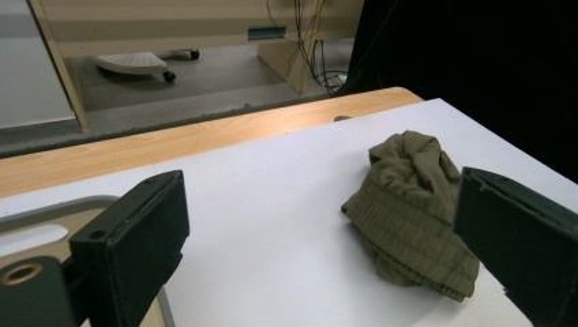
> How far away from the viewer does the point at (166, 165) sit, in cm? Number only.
38.6
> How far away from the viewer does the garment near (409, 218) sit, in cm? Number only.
25.6
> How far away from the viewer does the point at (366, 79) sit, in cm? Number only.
159.1
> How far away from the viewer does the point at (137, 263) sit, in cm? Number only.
6.6
